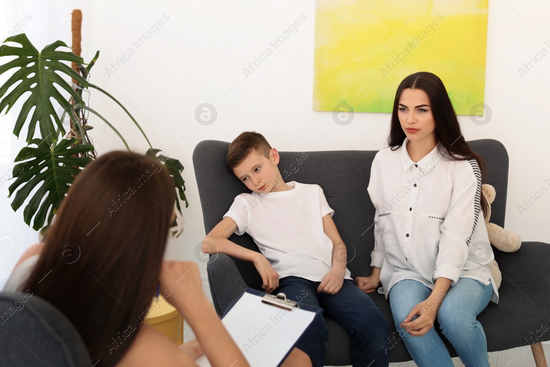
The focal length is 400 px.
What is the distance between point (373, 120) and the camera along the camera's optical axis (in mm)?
2195

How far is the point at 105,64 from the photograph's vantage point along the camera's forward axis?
2.46 m

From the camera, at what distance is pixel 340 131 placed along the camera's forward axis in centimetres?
223

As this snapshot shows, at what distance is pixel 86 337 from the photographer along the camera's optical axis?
52cm

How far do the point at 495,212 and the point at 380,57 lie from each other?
966 millimetres

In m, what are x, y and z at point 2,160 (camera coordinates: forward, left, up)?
(1.99, 1.36, 0.11)

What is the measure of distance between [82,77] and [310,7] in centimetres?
123

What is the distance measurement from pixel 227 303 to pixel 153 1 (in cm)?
194

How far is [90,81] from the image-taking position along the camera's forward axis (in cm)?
249

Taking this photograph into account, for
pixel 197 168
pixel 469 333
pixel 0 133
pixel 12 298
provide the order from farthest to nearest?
pixel 0 133 → pixel 197 168 → pixel 469 333 → pixel 12 298

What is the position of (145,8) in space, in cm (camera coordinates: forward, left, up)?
(238, 77, 105)

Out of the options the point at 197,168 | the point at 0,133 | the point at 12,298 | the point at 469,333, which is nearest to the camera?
the point at 12,298

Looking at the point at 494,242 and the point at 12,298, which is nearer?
the point at 12,298

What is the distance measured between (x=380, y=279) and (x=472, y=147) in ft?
2.47

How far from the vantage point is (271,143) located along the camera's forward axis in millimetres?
2322

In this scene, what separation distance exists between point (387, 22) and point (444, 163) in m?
0.96

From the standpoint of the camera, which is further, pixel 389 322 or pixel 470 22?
pixel 470 22

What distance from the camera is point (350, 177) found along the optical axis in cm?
178

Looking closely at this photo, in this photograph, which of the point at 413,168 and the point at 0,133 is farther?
the point at 0,133

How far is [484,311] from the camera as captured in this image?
54.9 inches

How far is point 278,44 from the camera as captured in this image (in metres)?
2.25

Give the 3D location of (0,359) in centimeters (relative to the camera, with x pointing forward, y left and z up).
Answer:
(41, 28, -18)

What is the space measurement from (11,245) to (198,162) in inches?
47.9
